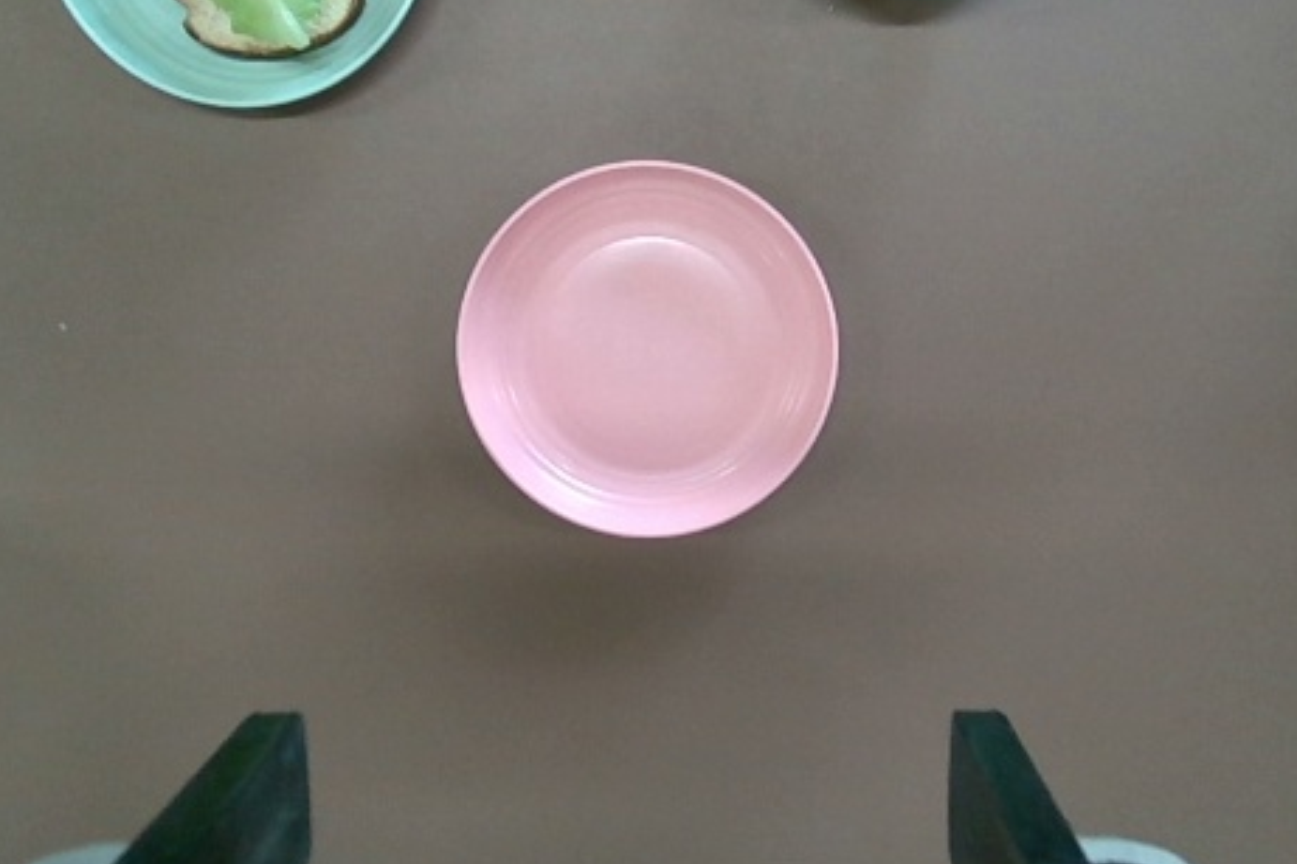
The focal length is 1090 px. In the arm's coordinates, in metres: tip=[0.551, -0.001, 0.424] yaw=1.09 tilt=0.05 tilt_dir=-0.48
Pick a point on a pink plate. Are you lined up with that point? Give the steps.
Pink plate: pixel (645, 350)
Spot straight below the gripper: (682, 330)
Offset right in the picture ≈ -0.020 m
Offset up in the picture ≈ -0.010 m
Picture right, in the arm's axes = (cos(yaw), sin(yaw)) = (cos(1.09), sin(1.09)) = (0.462, 0.887)
Picture up, in the arm's axes = (-sin(yaw), cos(yaw)) = (-0.887, 0.462)
Move = offset right * picture right + offset up * picture up = -0.020 * (0.462, 0.887) + (-0.010) * (-0.887, 0.462) = (0.000, -0.022) m
Goal = tip + move = (0.551, -0.001) + (0.000, -0.022) = (0.551, -0.023) m
Distance to move = sqrt(0.000^2 + (-0.022)^2) = 0.022 m
Lined up (within 0.02 m)? 0.022 >= 0.02, so no
